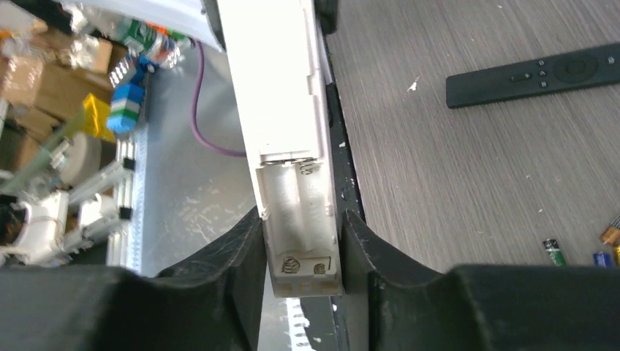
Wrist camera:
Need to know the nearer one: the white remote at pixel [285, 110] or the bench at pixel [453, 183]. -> the white remote
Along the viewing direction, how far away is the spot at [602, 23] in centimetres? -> 30.6 cm
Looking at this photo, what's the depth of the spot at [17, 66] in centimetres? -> 238.6 cm
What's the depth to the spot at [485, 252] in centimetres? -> 31.1 cm
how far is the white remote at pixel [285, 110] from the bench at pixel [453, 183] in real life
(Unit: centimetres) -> 28.8 cm
